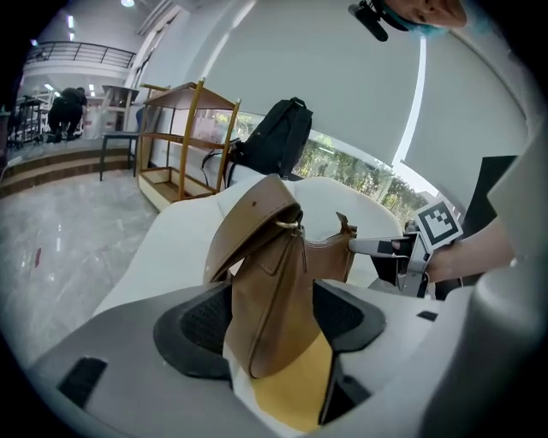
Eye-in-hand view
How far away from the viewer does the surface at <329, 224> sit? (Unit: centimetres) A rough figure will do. About 40 centimeters
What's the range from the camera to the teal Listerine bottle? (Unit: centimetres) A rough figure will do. No teal Listerine bottle in view
